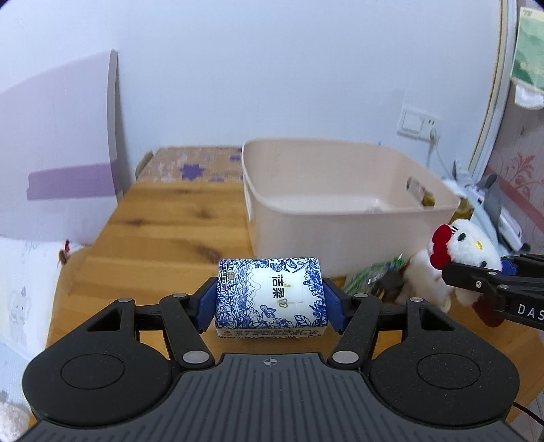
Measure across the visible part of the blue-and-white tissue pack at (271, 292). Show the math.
Actual size ≈ 4.6 cm
Endpoints: (271, 258), (273, 338)
Size in pixels = √((273 − 271)² + (338 − 258)²) = 80 px
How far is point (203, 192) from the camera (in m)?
0.467
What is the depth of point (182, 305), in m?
0.102
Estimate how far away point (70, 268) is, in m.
0.477
